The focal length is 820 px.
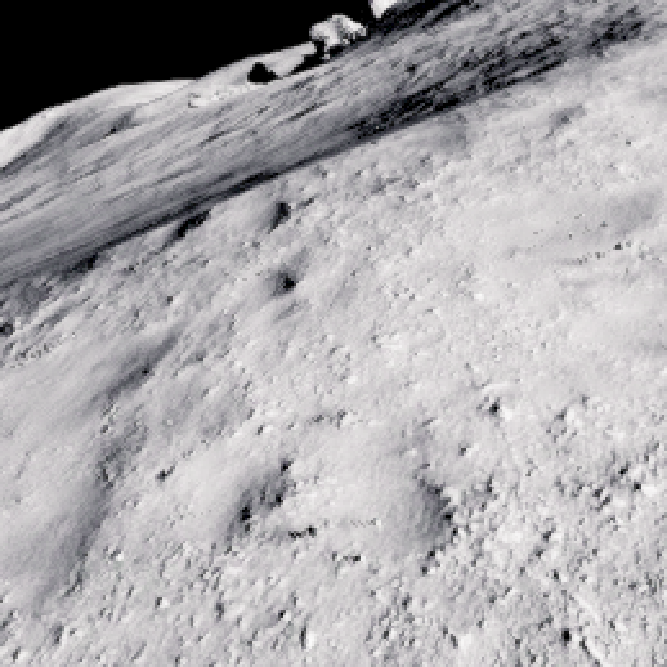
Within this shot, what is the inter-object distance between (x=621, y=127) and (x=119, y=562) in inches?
251

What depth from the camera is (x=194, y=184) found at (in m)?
14.9

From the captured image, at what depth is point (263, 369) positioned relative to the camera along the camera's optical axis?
5.94m

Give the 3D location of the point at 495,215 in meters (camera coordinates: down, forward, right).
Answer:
(-1.02, 7.19, 1.35)

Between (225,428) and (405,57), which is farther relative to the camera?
(405,57)

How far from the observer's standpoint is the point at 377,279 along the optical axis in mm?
6564

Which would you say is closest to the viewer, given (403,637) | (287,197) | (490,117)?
(403,637)

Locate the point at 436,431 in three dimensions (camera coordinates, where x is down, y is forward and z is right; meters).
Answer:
(0.57, 4.95, 0.58)

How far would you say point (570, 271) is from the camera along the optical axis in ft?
20.4

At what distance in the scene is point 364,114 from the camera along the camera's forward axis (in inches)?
623

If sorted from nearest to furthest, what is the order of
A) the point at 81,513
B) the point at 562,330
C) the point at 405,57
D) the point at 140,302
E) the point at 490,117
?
the point at 81,513
the point at 562,330
the point at 140,302
the point at 490,117
the point at 405,57

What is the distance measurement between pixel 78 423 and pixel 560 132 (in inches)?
218

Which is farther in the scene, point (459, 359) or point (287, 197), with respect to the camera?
point (287, 197)

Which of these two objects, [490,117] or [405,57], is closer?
[490,117]

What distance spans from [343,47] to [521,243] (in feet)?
139

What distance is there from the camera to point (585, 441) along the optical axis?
4.71 meters

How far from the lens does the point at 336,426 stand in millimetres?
5227

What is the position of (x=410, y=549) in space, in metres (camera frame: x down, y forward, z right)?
(1.10, 4.30, 0.37)

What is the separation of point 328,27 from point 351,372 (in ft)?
193

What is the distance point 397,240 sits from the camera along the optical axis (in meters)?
7.06

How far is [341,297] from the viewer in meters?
6.44

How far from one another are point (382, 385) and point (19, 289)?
188 inches

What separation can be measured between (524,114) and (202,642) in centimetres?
693
